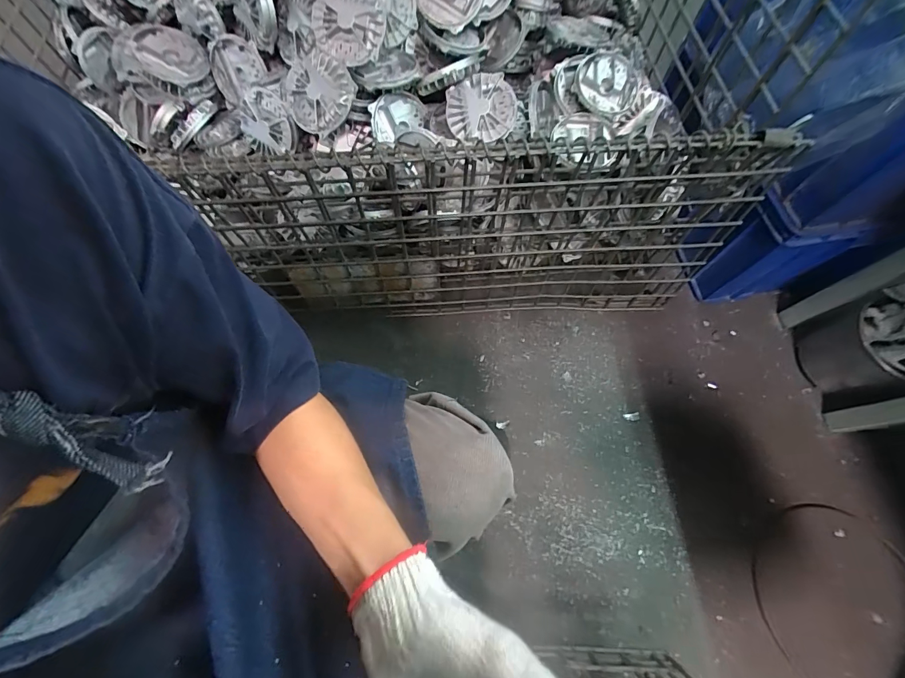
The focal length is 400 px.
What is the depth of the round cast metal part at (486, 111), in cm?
62.9
